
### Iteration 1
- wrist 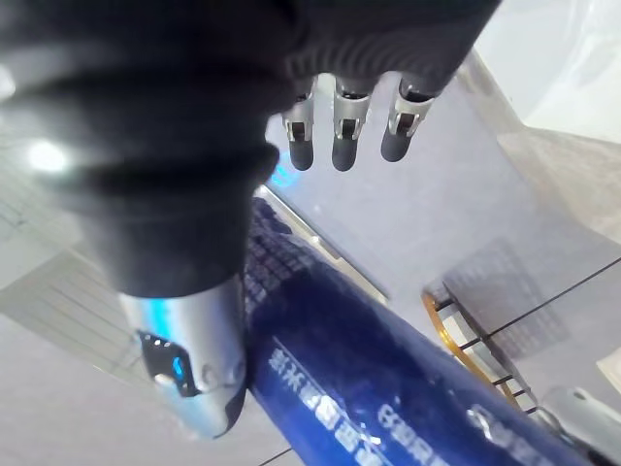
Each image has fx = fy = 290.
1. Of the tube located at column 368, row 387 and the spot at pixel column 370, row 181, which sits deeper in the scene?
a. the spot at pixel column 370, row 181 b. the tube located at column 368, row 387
a.
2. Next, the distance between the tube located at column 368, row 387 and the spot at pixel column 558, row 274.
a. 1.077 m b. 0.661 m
b.
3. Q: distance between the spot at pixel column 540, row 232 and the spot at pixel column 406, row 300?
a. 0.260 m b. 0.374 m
a.

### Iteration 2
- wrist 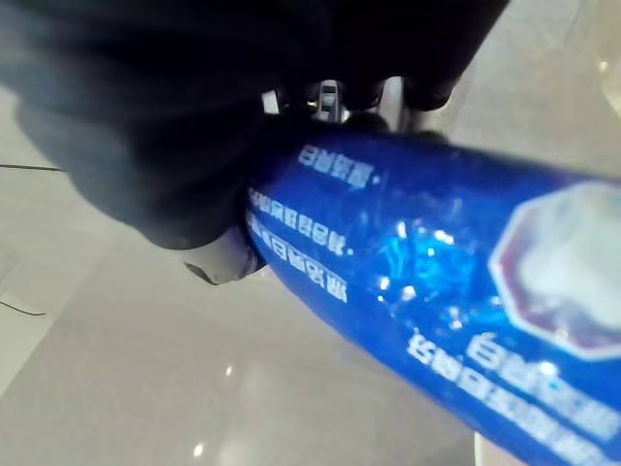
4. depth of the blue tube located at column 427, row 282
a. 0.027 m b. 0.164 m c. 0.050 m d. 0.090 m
c.
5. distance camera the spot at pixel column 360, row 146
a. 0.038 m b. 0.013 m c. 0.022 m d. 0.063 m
d.
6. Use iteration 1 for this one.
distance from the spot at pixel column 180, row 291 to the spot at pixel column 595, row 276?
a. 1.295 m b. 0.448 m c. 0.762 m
c.
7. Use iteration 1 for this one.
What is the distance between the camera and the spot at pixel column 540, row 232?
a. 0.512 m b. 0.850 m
a.
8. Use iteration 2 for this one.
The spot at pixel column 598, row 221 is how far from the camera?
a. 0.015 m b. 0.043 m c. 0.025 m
b.
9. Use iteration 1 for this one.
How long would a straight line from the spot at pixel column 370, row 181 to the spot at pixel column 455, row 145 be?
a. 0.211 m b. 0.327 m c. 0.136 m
c.
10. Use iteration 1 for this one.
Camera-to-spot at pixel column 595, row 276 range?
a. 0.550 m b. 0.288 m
a.
